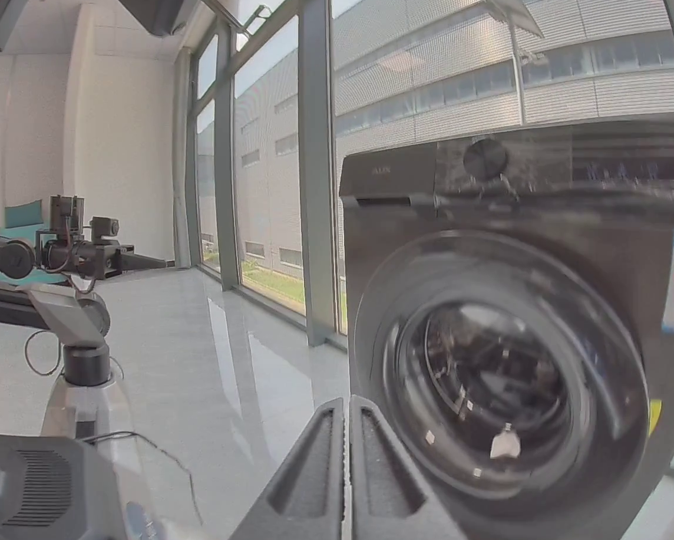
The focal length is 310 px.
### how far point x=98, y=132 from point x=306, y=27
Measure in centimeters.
About 329cm.

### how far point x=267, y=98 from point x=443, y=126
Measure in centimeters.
About 153cm.

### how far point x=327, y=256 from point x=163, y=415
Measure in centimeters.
About 103cm.

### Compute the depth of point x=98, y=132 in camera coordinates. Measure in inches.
116in from the camera.

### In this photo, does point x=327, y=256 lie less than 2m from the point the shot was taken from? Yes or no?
Yes.

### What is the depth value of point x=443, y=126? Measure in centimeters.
Somewhere near 98cm.

